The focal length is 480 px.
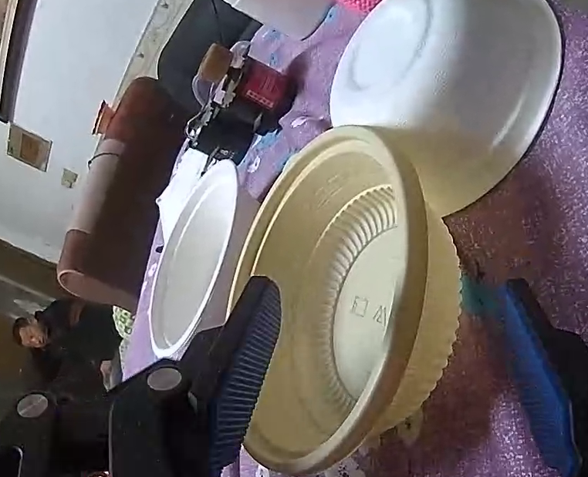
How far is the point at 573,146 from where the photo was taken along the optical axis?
0.470 ft

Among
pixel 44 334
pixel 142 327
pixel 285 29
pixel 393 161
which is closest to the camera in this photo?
pixel 393 161

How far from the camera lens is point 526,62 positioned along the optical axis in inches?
6.39

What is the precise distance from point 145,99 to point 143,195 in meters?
0.475

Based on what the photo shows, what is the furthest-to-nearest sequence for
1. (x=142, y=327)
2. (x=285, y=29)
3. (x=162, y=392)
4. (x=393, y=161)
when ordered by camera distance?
(x=142, y=327) > (x=285, y=29) > (x=393, y=161) > (x=162, y=392)

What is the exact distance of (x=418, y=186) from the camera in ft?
0.473

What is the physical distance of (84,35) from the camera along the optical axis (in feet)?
6.081

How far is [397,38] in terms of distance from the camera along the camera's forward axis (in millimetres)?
183

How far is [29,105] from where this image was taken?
87.07 inches

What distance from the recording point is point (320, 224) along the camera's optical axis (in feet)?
0.785

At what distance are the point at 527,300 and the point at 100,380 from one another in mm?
3052

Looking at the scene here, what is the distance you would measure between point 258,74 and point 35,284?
349.0 cm

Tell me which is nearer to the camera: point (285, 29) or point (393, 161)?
point (393, 161)

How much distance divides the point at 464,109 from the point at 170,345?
0.852 feet

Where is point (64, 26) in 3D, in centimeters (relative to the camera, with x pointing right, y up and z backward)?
(-107.7, 88.3, -181.0)

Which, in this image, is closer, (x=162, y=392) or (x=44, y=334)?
(x=162, y=392)

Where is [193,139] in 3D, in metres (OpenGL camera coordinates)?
(-0.113, 0.105, -0.512)

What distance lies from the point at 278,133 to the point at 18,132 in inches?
101.27

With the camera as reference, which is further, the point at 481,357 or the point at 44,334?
the point at 44,334

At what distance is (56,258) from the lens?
11.135 feet

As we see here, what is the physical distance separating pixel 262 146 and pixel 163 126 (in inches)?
62.45

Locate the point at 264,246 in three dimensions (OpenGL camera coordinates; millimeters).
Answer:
(-15, -4, -245)

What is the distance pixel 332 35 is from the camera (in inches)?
15.43
